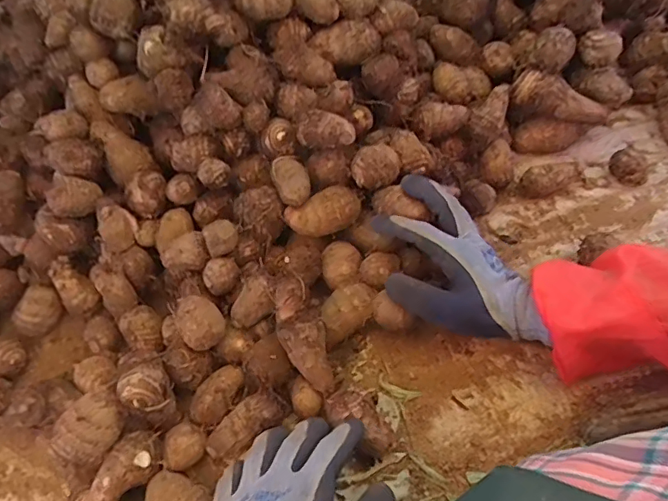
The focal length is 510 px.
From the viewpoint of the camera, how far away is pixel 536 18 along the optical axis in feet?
1.922

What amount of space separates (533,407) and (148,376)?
1.036ft

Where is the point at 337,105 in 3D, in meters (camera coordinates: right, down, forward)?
(0.003, -0.142, 0.501)

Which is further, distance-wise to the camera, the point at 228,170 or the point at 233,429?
the point at 228,170

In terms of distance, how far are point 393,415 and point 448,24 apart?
1.445 feet

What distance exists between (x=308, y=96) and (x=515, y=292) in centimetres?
26.3

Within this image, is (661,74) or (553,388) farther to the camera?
(661,74)

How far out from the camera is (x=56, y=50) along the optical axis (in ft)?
1.745

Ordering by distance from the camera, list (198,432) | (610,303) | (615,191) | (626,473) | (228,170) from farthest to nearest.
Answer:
(615,191) > (228,170) > (198,432) > (610,303) > (626,473)

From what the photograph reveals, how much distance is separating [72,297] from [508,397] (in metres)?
0.419

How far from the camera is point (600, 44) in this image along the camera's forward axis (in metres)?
0.539

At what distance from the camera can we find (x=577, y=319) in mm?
383

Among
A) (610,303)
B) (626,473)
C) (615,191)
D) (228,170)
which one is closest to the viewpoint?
(626,473)

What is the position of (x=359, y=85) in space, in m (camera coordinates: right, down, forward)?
(0.026, -0.170, 0.528)

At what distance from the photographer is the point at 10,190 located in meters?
0.491

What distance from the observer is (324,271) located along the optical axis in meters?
0.480

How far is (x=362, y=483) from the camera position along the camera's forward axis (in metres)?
0.404

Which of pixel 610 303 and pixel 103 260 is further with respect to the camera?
pixel 103 260

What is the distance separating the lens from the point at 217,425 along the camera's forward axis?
1.366 ft

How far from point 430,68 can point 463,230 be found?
0.789ft

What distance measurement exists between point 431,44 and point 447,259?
29.9 centimetres

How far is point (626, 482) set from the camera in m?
0.227

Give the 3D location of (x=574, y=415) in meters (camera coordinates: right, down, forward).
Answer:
(0.200, 0.137, 0.430)
